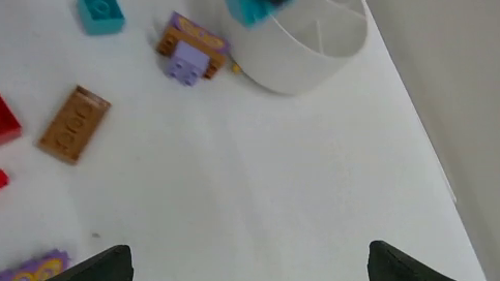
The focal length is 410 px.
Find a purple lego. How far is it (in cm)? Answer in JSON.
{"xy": [186, 66], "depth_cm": 38.9}
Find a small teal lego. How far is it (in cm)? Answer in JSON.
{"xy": [101, 16], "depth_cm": 36.4}
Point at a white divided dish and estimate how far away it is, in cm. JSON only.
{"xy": [297, 49], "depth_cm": 39.0}
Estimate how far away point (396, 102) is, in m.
0.600
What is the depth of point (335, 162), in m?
0.497
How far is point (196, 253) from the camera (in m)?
0.369
